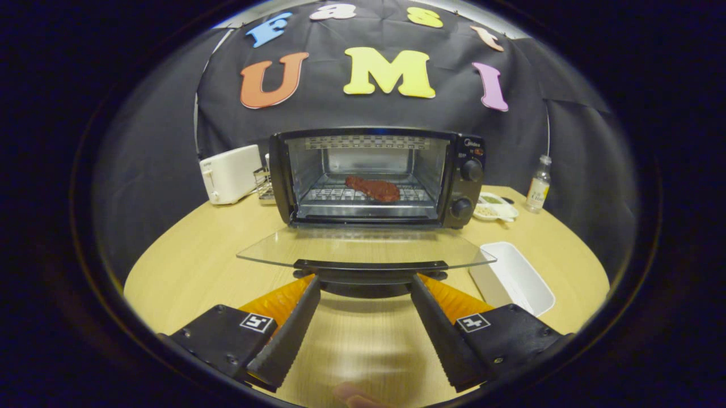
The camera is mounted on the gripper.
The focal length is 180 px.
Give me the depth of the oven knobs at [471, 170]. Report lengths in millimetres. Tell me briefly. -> From the lens, the oven knobs at [471, 170] is about 249 mm away.
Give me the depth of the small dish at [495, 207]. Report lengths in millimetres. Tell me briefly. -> From the lens, the small dish at [495, 207] is about 400 mm away.
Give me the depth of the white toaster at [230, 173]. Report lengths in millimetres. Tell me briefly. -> From the lens, the white toaster at [230, 173] is about 407 mm away.
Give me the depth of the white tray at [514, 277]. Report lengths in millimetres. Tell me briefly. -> From the lens, the white tray at [514, 277] is about 185 mm away.
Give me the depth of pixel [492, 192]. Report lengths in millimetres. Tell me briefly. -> From the lens, pixel [492, 192] is about 542 mm away.
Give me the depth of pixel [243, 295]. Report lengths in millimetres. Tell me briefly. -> From the lens, pixel [243, 295] is about 169 mm away.
